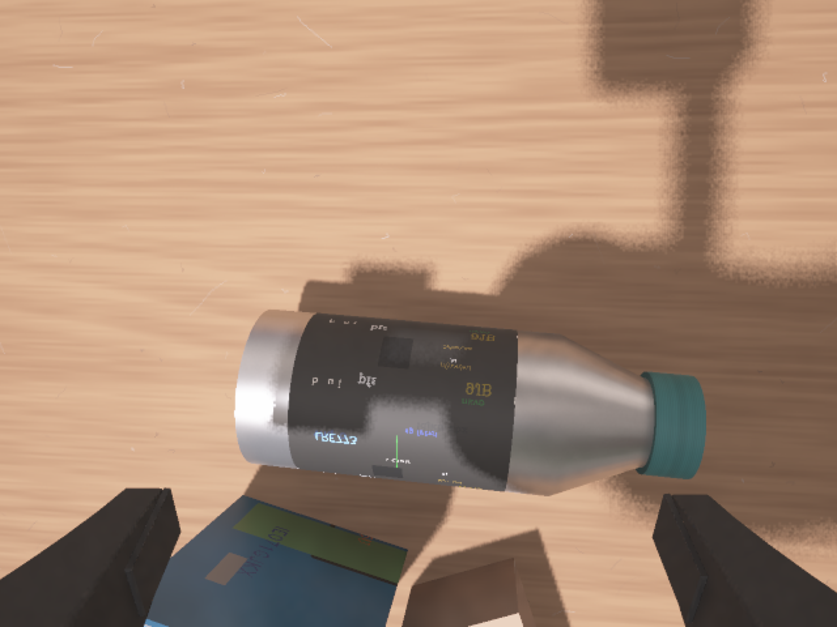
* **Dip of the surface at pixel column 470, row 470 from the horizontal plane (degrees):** 37
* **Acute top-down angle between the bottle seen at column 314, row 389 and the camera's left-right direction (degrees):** 4
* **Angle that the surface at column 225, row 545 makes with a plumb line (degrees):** 0
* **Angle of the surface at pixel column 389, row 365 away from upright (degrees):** 57
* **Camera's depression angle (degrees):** 83
